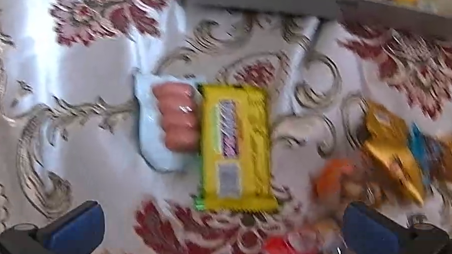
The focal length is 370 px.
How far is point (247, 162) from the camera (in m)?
0.277
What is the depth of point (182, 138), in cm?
29.0
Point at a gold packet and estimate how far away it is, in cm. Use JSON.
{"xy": [391, 150], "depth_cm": 26.5}
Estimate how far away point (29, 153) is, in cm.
22.2
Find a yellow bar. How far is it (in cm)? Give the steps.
Pixel: (234, 150)
Edge pixels: (200, 149), (269, 147)
Size in pixels = sqrt((269 - 200)^2 + (149 - 147)^2) = 69 px
True size ≈ 5.4 cm
Depth = focal length * true size / size in pixels = 370 * 5.4 / 69 = 29.0 cm
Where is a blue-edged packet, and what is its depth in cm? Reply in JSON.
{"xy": [449, 155], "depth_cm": 30.0}
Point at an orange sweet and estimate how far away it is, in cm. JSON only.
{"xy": [336, 175], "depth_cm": 26.7}
